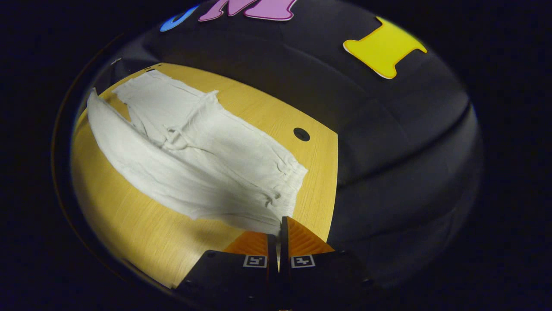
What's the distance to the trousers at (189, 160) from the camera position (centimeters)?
Depth: 19.0 centimeters.
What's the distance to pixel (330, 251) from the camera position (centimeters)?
Depth: 6.8 centimeters.
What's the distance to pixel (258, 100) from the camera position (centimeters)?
Depth: 40.5 centimeters.
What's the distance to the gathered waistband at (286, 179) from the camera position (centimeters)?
Depth: 24.9 centimeters.
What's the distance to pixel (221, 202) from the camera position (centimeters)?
Depth: 17.3 centimeters.
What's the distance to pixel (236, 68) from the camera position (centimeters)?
Depth: 39.0 centimeters.
